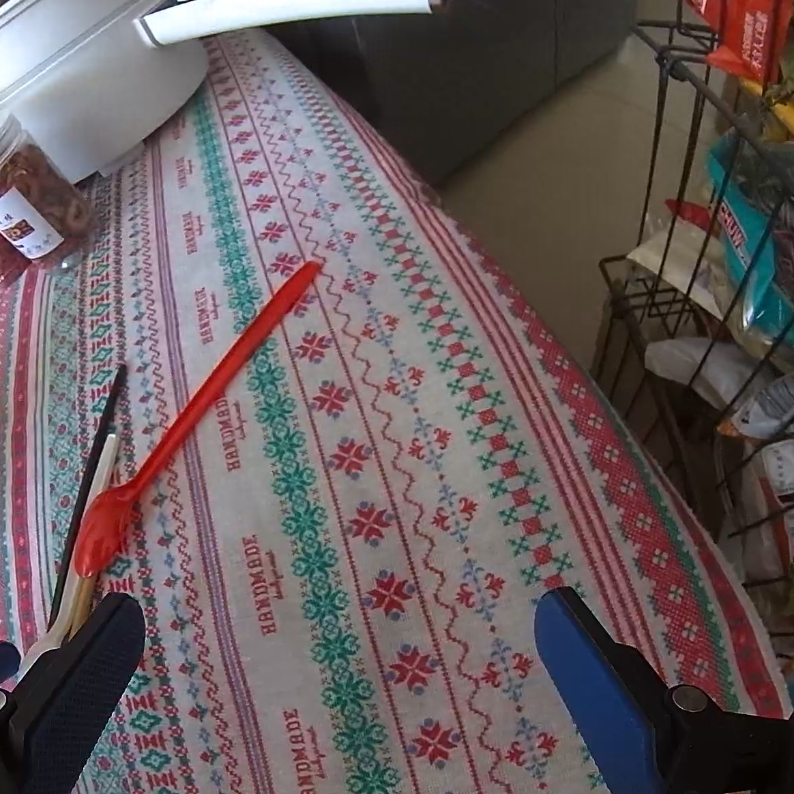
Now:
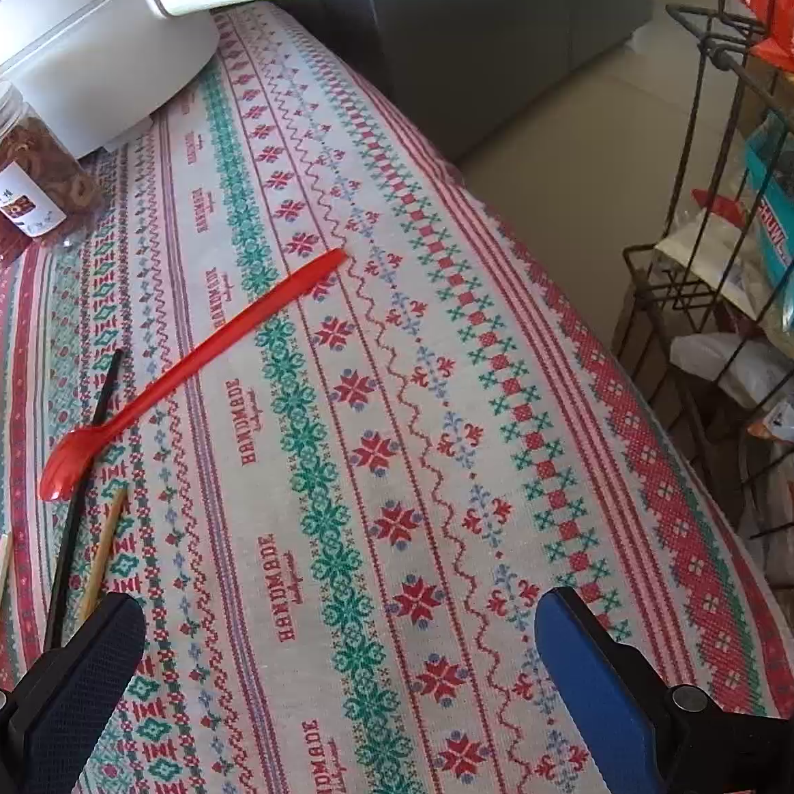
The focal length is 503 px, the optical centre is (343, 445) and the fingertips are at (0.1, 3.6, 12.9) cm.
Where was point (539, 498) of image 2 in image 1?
[504, 496]
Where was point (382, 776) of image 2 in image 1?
[359, 762]
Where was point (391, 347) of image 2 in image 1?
[366, 359]
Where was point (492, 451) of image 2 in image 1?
[459, 454]
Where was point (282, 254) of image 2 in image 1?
[266, 274]
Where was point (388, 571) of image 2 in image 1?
[362, 567]
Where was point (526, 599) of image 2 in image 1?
[492, 591]
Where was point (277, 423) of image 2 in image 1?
[260, 432]
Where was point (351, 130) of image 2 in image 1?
[332, 154]
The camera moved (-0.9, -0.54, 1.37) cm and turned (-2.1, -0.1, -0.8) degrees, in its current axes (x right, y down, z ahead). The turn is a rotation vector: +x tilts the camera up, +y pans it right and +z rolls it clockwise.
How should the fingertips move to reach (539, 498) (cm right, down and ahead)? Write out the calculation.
Match in image 1: (504, 496)
Lens distortion: too large to triangulate
Estimated depth ≈ 16.5 cm
Right of the camera ≈ 6.8 cm
Down from the camera ≈ 1.9 cm
Offset = (right, down, depth) - fingertips = (6.8, 1.9, 16.5) - (0.1, 3.6, 12.9) = (6.7, -1.7, 3.6) cm
Between the fingers? no
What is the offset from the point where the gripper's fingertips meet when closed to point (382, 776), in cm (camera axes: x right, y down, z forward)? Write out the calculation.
Match in image 1: (359, 762)
Lens distortion: too large to triangulate
Estimated depth ≈ 14.6 cm
Right of the camera ≈ 1.3 cm
Down from the camera ≈ 11.4 cm
Offset = (right, down, depth) - fingertips = (1.3, 11.4, 14.6) - (0.1, 3.6, 12.9) = (1.2, 7.8, 1.7) cm
Between the fingers? no
